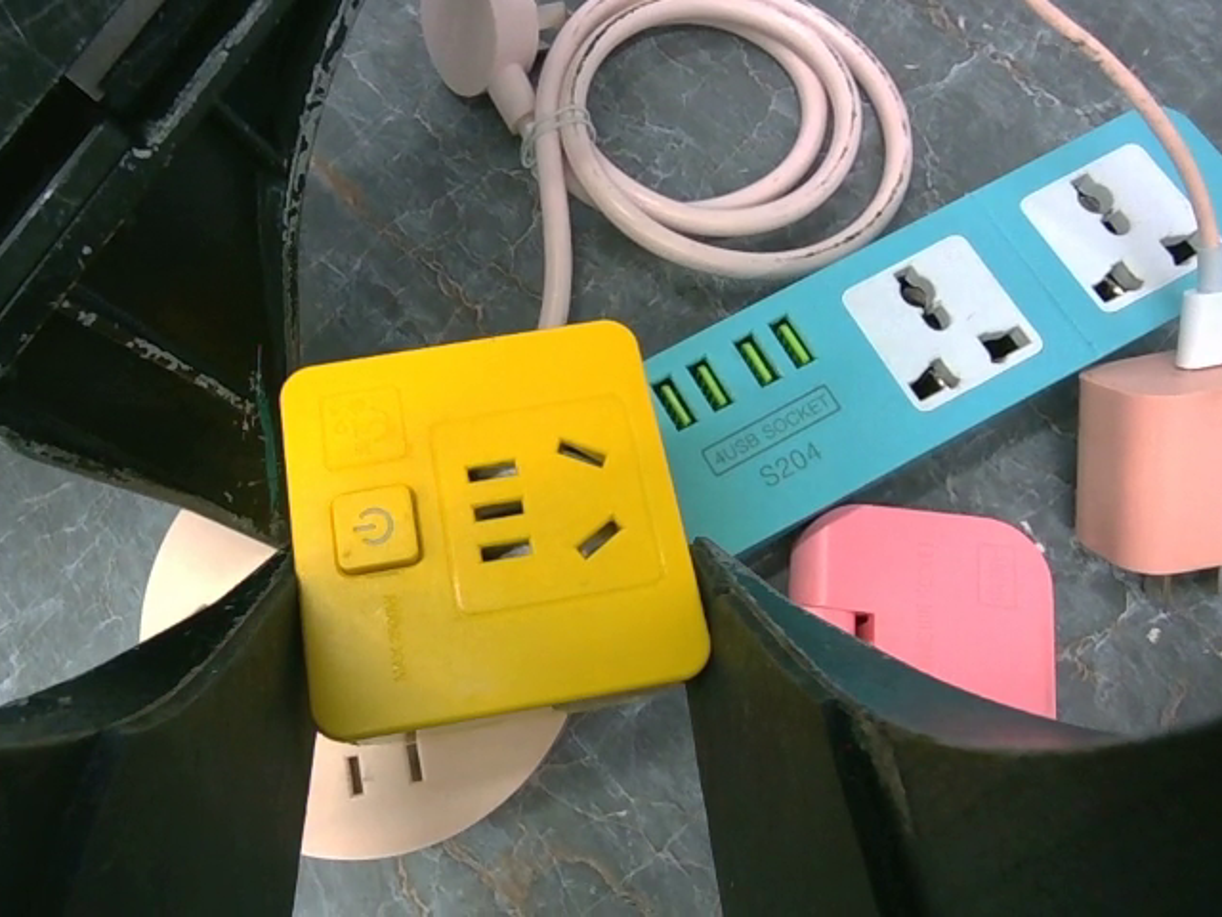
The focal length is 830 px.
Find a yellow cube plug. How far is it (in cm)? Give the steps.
Location: (495, 526)
Edges: (294, 563), (673, 491)
Apparent span = √((673 − 294)² + (563 − 491)²) = 386 px
Real span ≈ 5.8 cm
Distance from the camera = focal length × real span ÷ apparent span = 830 × 5.8 ÷ 386 = 12.5 cm
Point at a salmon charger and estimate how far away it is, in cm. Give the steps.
Location: (1201, 459)
Edges: (1202, 369), (1202, 568)
Apparent span = 568 − 369 = 199 px
Real span ≈ 4.3 cm
Distance from the camera = focal length × real span ÷ apparent span = 830 × 4.3 ÷ 199 = 17.9 cm
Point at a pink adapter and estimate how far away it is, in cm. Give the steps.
Location: (934, 593)
Edges: (799, 536), (1055, 632)
Apparent span = √((1055 − 799)² + (632 − 536)²) = 273 px
Real span ≈ 5.9 cm
Distance from the camera = focal length × real span ÷ apparent span = 830 × 5.9 ÷ 273 = 17.9 cm
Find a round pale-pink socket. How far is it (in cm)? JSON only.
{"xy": [430, 788], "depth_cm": 17.6}
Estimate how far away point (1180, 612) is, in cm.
19.7
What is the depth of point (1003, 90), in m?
0.24
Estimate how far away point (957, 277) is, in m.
0.19
